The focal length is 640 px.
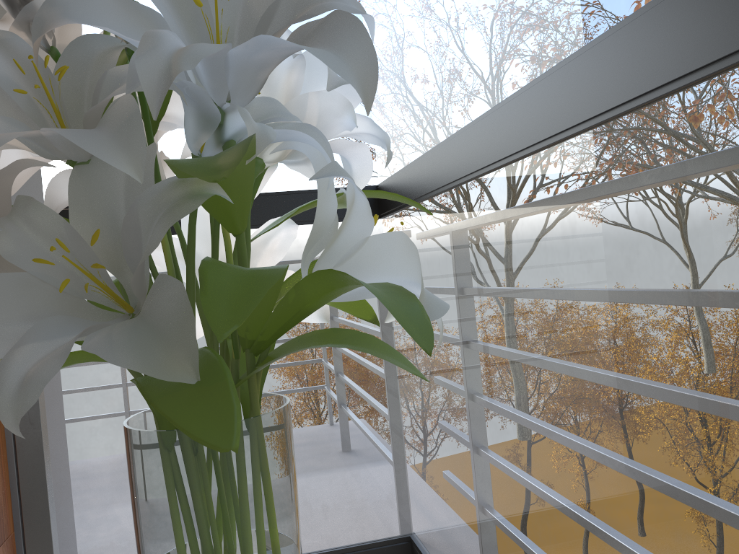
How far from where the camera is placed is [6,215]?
0.48m

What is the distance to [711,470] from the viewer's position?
4533 cm

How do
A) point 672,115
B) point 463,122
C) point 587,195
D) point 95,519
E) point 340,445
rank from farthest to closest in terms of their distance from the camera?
point 340,445 > point 95,519 > point 587,195 > point 463,122 > point 672,115

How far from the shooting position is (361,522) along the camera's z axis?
245 inches

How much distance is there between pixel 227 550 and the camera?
492 millimetres

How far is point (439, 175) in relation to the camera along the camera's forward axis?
4.12 ft

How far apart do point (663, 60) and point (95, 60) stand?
501mm

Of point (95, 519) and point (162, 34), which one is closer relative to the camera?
point (162, 34)

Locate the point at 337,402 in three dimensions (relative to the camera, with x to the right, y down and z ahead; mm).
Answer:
(-354, 1449, 7047)

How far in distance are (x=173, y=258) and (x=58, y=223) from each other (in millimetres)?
117

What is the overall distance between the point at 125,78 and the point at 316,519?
6519mm

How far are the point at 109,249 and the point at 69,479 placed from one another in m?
5.85

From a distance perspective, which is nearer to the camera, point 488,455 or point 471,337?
point 488,455

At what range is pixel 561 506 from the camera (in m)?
4.22

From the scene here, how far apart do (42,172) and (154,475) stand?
3.66 metres

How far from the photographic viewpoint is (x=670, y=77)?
0.60 metres

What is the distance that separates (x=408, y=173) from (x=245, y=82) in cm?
105

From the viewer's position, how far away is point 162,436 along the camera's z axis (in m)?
0.49

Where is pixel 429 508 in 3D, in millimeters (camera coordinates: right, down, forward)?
(488, 1948, 5246)

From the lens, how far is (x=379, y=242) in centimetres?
50

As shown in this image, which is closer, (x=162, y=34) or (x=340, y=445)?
(x=162, y=34)

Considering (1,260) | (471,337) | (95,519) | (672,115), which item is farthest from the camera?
(95,519)

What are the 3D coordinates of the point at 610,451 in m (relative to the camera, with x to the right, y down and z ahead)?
(1.61, 1.21, 4.26)
